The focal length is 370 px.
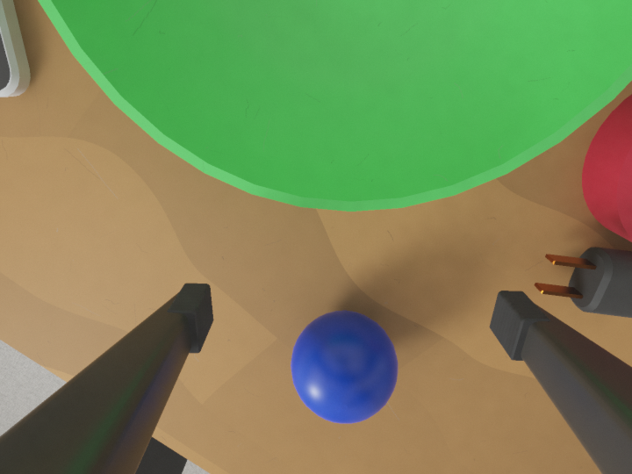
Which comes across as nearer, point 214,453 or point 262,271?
point 262,271

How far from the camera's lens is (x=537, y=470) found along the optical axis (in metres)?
0.197

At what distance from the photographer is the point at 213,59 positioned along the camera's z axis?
117 millimetres

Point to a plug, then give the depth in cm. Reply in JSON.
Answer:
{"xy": [596, 281], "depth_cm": 13.8}

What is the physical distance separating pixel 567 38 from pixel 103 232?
17.7 centimetres

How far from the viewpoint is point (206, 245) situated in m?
0.159

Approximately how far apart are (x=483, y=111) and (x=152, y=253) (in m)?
0.138

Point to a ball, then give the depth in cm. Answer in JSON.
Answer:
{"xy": [344, 367], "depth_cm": 13.1}

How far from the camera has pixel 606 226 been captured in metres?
0.142

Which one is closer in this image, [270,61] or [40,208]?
[270,61]

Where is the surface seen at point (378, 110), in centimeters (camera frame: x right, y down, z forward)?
(2.0, -4.1, 12.2)

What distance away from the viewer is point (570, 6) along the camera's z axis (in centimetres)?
10.2

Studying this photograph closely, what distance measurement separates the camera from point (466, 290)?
0.159 m

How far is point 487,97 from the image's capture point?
111mm

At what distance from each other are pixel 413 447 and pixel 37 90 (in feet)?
0.764

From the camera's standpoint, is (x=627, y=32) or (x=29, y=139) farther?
(x=29, y=139)

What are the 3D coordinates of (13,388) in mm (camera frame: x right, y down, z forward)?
(-1130, 566, 1398)

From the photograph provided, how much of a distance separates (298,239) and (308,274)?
0.055 feet

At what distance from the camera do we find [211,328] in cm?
17.5
